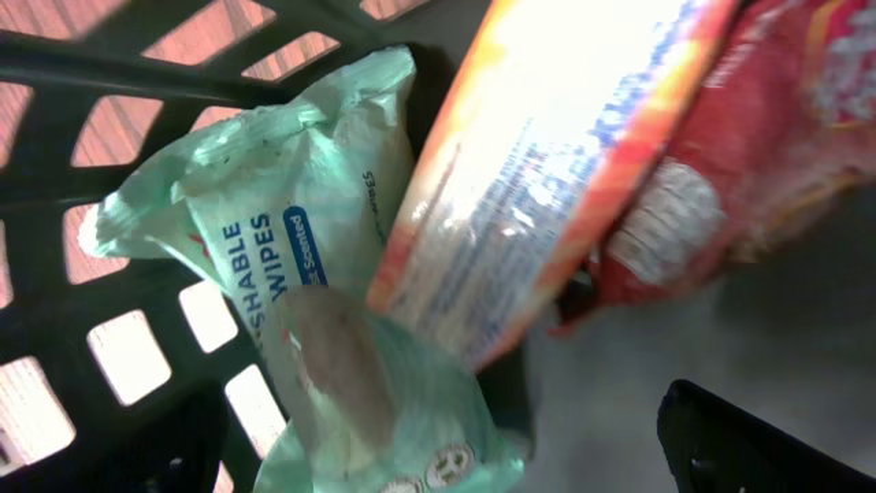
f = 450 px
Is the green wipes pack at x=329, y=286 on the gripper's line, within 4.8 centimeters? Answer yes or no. yes
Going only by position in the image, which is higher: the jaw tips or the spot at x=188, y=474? The jaw tips are higher in the image.
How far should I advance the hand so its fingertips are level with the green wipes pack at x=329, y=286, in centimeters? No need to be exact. Roughly 1 centimeter ahead of the tips.
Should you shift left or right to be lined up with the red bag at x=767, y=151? That's right.
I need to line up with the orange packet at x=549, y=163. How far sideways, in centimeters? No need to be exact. Roughly 2 centimeters right for the orange packet at x=549, y=163.
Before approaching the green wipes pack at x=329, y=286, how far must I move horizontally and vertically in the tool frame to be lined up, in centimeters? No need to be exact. In the tool frame, pointing the fingers straight at the green wipes pack at x=329, y=286 calls for a shift of 2 centimeters left and 2 centimeters up.
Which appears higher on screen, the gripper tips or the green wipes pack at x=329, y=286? In the picture, the green wipes pack at x=329, y=286 appears higher than the gripper tips.
